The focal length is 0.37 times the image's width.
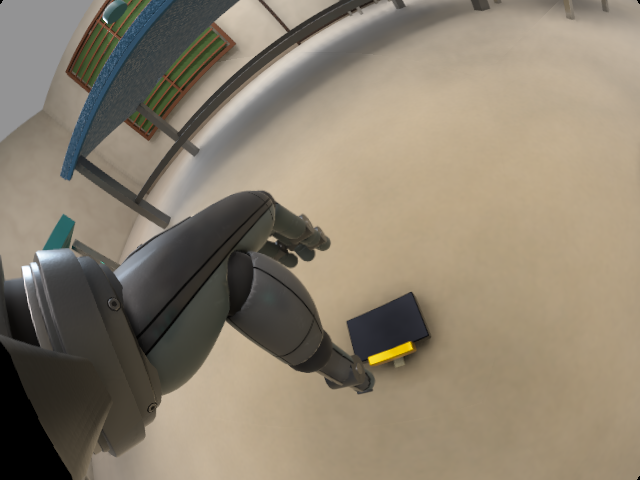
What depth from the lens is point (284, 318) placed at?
3.53 inches

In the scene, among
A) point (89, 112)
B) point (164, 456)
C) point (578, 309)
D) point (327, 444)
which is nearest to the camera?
point (578, 309)

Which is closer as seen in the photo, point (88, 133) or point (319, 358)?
point (319, 358)

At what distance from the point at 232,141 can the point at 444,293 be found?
1275 mm

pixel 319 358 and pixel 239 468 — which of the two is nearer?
pixel 319 358

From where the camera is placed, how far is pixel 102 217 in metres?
2.339

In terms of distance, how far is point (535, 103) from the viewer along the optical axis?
27.4cm

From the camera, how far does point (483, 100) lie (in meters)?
0.354

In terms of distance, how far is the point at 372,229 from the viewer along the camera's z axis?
1.234 ft

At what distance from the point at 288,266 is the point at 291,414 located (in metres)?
0.239

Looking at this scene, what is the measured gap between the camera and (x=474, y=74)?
15.75 inches

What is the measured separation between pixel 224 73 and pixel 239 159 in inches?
93.85

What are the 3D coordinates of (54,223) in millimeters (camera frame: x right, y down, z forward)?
(-3242, -201, 1612)

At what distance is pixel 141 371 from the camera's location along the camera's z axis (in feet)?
0.136

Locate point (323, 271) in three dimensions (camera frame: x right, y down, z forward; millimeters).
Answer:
(6, 52, 393)

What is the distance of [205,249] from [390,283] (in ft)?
0.922

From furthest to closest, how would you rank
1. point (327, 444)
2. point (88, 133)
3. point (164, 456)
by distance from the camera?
1. point (88, 133)
2. point (164, 456)
3. point (327, 444)

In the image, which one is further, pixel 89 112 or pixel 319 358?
pixel 89 112

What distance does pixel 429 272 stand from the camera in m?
0.289

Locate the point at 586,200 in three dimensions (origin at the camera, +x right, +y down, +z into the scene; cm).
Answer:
(36.4, -5.4, 17.6)

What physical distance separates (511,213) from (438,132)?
22.2 cm

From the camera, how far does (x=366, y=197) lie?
1.367 ft

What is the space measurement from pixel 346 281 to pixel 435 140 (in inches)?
11.98
